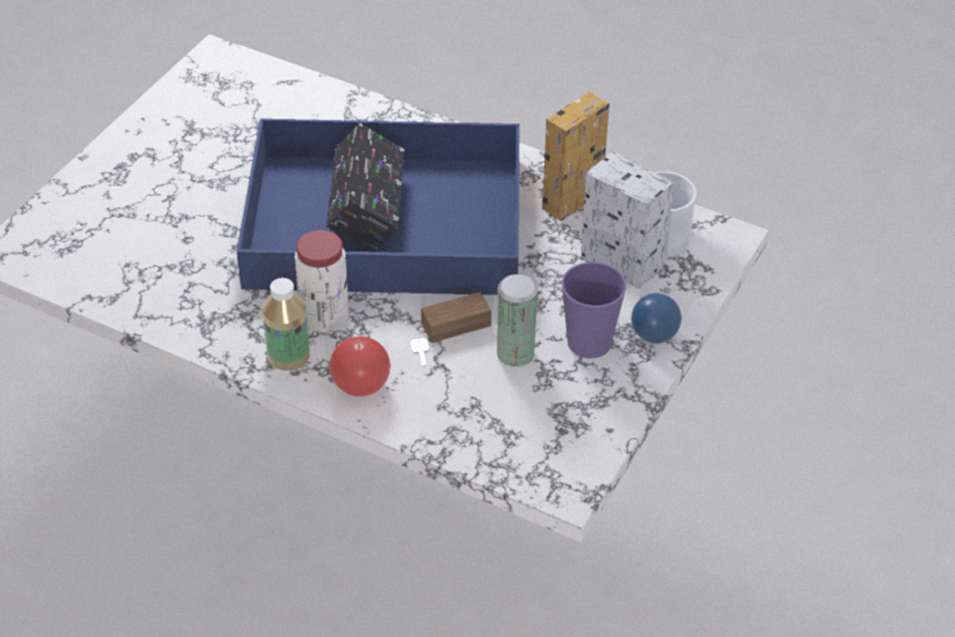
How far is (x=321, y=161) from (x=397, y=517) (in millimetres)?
762

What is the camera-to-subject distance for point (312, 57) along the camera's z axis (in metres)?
4.137

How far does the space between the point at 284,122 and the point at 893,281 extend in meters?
1.509

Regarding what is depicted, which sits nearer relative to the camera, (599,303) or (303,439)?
(599,303)

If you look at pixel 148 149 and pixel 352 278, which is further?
pixel 148 149

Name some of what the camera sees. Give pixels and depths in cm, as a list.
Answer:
- ball [656, 318]: 240.3 cm
- box [626, 218]: 245.9 cm

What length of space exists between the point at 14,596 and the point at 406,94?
5.105ft

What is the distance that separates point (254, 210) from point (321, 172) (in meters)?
0.148

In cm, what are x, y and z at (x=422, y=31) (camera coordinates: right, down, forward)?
(-13.3, -69.3, 421.3)

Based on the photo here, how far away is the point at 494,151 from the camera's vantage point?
2.710 meters

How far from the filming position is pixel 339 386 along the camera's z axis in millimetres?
2348

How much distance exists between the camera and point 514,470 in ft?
7.512

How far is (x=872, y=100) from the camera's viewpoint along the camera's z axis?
4041 millimetres

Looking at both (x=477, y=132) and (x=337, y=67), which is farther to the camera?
(x=337, y=67)

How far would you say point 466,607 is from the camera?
3034mm

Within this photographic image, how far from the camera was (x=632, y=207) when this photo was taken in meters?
2.437

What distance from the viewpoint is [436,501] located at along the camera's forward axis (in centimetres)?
319.9

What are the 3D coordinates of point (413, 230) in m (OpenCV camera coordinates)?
(-0.096, -0.132, 2.610)
